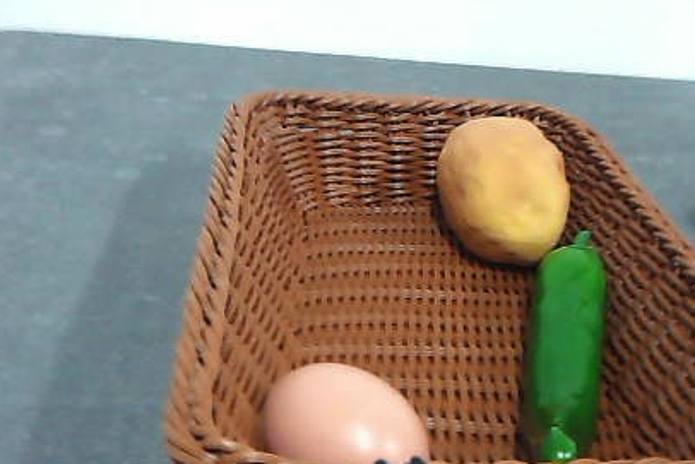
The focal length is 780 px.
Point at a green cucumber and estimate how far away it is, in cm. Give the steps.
Position in the image: (565, 346)
Edges: (527, 343), (603, 349)
Apparent size = √((603 − 527)² + (349 − 343)²) = 76 px
True size ≈ 2.9 cm
Depth = focal length × true size / apparent size = 780 × 2.9 / 76 = 29.8 cm
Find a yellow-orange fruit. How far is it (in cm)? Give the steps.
Position in the image: (502, 190)
Edges: (439, 191), (570, 191)
Apparent size = 570 − 439 = 131 px
True size ≈ 6.5 cm
Depth = focal length × true size / apparent size = 780 × 6.5 / 131 = 38.7 cm
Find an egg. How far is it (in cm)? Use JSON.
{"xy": [339, 415], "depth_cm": 23.5}
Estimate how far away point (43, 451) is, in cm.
27.5
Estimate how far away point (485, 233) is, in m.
0.369
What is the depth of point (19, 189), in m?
0.434
